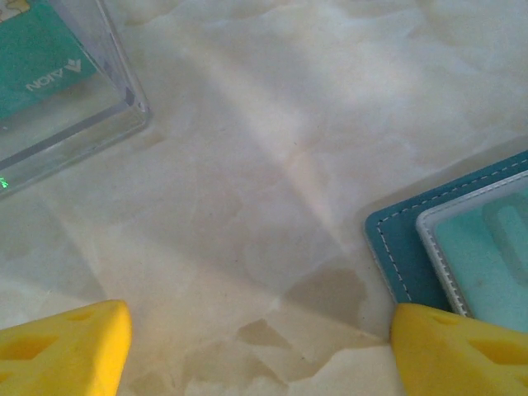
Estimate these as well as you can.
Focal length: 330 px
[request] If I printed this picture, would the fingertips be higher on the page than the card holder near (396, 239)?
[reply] no
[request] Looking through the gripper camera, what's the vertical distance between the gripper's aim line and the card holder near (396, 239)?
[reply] 2.1 cm up
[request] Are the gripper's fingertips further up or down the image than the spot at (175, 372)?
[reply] up
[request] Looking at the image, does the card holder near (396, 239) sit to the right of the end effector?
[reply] yes
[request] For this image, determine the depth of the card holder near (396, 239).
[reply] 9.3 cm
